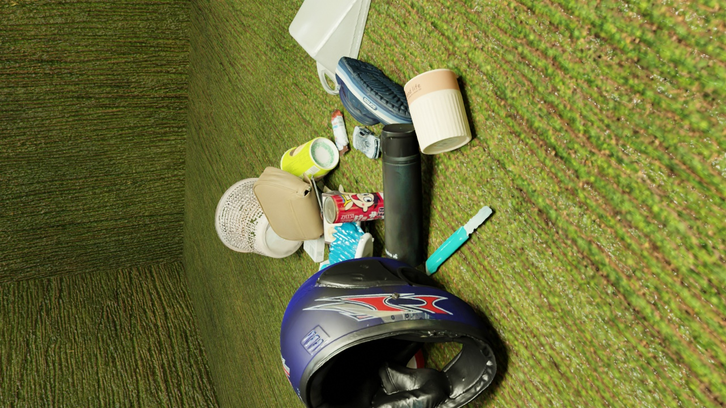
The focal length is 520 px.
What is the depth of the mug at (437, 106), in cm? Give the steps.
Edge pixels: (426, 71), (447, 151)
Actual size across the view ≈ 12.9 cm
Size in the image = √((447 − 426)² + (151 − 71)²) = 83 px
Depth = focal length × actual size ÷ size in the image = 520 × 12.9 ÷ 83 = 80.8 cm
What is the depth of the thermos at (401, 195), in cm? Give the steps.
Edge pixels: (400, 123), (405, 262)
Actual size across the view ≈ 23.9 cm
Size in the image = √((405 − 400)² + (262 − 123)²) = 139 px
Depth = focal length × actual size ÷ size in the image = 520 × 23.9 ÷ 139 = 89.4 cm
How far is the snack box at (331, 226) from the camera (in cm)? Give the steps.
Edge pixels: (325, 186), (327, 243)
Actual size across the view ≈ 12.1 cm
Size in the image = √((327 − 325)² + (243 − 186)²) = 57 px
Depth = focal length × actual size ÷ size in the image = 520 × 12.1 ÷ 57 = 110.4 cm
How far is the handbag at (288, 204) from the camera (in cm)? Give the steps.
Edge pixels: (270, 166), (306, 240)
Actual size across the view ≈ 19.2 cm
Size in the image = √((306 − 270)² + (240 − 166)²) = 82 px
Depth = focal length × actual size ÷ size in the image = 520 × 19.2 ÷ 82 = 121.8 cm
